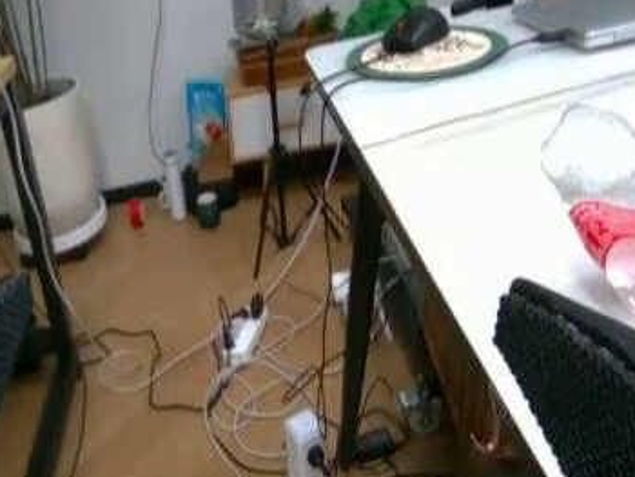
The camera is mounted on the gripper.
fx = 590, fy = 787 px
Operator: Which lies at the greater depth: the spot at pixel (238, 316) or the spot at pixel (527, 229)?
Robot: The spot at pixel (238, 316).
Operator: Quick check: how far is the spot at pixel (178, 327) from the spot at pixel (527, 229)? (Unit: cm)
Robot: 154 centimetres.
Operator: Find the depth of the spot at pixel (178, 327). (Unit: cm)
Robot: 187 centimetres.
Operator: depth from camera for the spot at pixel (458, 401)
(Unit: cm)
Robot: 125 centimetres.
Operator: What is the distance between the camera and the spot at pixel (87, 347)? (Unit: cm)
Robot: 182 centimetres.
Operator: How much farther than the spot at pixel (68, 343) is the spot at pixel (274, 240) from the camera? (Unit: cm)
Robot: 60 centimetres.
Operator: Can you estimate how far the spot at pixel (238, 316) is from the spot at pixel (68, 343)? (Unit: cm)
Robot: 52 centimetres.
